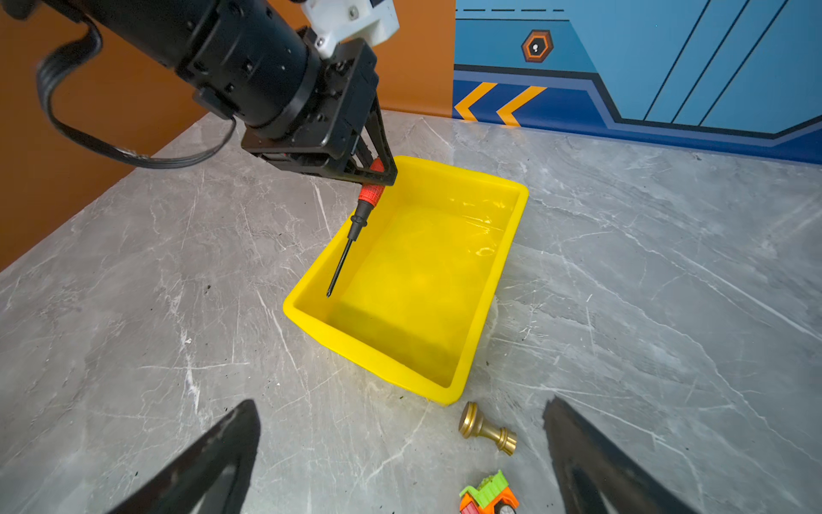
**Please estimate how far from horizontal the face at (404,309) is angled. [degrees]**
0 deg

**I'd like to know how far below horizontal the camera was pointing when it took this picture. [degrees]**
54 deg

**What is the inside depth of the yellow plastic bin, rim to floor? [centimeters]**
7.3 centimeters

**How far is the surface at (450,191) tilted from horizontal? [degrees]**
90 deg

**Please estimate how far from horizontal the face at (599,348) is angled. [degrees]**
0 deg

